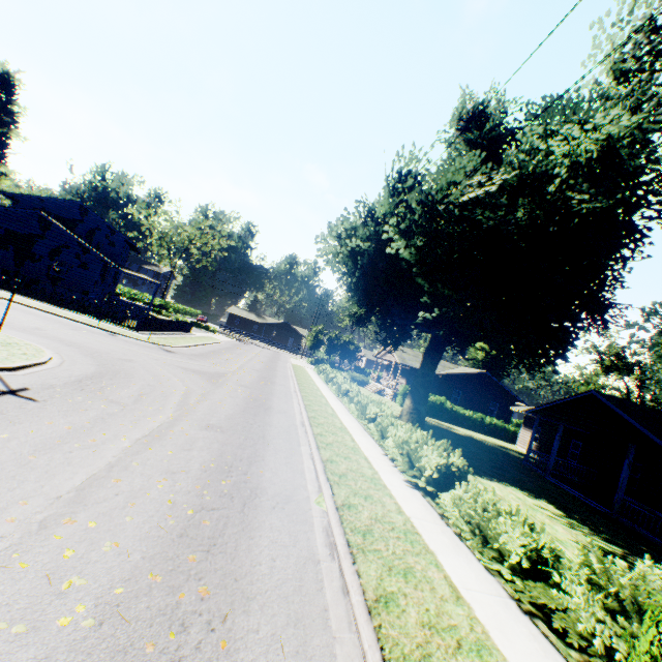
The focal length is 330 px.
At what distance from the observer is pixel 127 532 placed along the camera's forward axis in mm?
4586

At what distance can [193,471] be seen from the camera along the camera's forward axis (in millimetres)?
6891

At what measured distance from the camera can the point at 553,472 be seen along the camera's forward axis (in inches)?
906

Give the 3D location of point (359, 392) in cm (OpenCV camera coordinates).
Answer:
(214, 463, 2489)

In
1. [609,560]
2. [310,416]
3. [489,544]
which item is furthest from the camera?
[310,416]

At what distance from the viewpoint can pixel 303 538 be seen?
584 centimetres

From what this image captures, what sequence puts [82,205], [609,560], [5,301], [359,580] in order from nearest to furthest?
[359,580] < [609,560] < [5,301] < [82,205]

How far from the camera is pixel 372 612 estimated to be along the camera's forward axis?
447 cm

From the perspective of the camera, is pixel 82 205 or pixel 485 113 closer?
pixel 485 113

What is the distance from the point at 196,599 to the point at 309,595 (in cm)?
154

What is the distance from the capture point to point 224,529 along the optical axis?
536cm

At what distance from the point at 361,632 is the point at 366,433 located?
11.6 meters

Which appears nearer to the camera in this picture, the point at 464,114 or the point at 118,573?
the point at 118,573

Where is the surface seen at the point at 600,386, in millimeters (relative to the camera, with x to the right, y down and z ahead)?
(52558, 10794, 64562)

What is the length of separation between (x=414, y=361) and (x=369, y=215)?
20.4 meters

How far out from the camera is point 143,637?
328 cm

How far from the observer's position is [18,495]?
180 inches

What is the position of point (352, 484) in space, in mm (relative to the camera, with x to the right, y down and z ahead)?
(561, 4061, 8750)

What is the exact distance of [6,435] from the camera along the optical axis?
19.2 feet

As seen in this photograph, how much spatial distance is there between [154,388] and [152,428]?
3962mm

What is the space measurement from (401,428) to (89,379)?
11877 millimetres

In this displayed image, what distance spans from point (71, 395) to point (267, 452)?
5.35m

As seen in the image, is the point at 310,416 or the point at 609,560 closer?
the point at 609,560
